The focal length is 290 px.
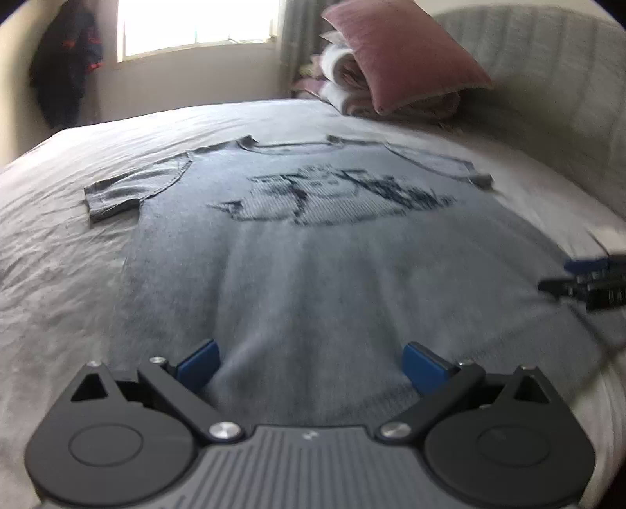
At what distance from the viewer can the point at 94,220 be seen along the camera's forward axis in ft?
0.812

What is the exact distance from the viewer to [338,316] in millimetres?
164

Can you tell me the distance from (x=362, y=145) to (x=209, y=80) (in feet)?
6.970

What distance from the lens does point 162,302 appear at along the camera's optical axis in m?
0.164

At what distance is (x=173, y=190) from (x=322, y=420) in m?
0.301

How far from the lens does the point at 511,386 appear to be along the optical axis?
0.070 metres

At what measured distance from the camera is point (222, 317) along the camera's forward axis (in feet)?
0.524

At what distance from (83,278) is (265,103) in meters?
1.267

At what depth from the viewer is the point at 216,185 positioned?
31.7 cm

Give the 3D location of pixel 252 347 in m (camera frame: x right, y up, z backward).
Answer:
(-0.030, -0.037, -0.144)

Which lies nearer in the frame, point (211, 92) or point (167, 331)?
point (167, 331)

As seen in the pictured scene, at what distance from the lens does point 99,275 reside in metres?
0.180

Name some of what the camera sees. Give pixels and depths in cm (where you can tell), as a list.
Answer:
- pink pillow (398, 54): 66.8 cm
- grey T-shirt (313, 250): 21.5 cm
- pale grey bed sheet (51, 234)

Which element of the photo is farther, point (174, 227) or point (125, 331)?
point (174, 227)

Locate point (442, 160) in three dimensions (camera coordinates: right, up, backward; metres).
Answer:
(0.253, 0.219, -0.488)

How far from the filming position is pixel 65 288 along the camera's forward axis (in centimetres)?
16.4

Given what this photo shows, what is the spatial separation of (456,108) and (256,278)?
1107 millimetres

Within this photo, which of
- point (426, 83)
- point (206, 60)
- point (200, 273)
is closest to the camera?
point (200, 273)
